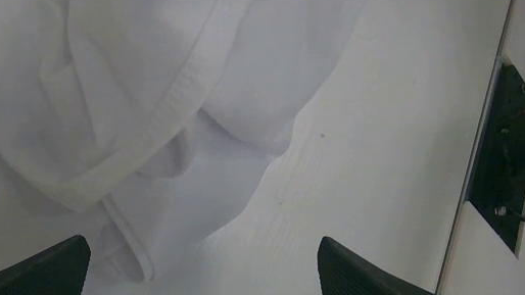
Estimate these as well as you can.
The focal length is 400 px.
Q1. Looking at the image, is the white cloth at 60,102 situated on the gripper's left or right?
a. right
b. left
A1. b.

Q2. How much approach distance remains between the fingertips and the white cloth at 60,102?
a. 7 cm
b. 2 cm
c. 3 cm
d. 1 cm
A2. a.

